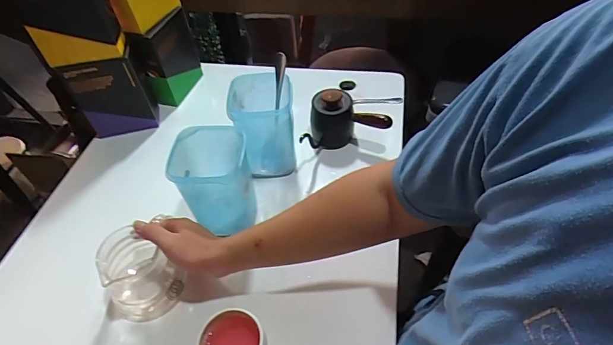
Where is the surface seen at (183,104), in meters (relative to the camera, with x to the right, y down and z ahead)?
(-0.258, -0.142, 0.809)

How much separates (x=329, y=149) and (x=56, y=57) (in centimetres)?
47.0

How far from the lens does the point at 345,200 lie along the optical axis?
45.9cm

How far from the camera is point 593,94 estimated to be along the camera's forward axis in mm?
208

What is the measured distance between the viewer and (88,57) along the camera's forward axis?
2.070ft

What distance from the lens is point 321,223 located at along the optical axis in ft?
1.537

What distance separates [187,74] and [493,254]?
0.718 meters

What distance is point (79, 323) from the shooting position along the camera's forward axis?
53.8 centimetres

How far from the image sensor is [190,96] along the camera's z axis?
2.683 ft

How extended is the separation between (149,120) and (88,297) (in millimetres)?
341

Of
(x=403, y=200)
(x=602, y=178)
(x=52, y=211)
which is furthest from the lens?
(x=52, y=211)

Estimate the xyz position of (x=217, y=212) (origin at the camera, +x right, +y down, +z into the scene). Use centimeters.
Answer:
(-12.7, 5.7, 54.9)

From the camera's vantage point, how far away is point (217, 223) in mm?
570

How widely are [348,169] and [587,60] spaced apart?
48.2 cm

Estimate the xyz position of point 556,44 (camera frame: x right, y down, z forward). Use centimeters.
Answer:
(14.9, -7.6, 23.1)

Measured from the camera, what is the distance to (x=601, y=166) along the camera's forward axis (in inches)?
7.45

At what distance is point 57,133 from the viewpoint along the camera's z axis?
1.866 metres

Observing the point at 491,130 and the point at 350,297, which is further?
the point at 350,297

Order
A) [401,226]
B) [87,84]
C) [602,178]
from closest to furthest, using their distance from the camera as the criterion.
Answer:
[602,178] < [401,226] < [87,84]

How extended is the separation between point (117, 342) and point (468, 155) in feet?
1.611

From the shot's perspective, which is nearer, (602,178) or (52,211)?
(602,178)

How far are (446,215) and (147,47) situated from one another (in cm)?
59.9
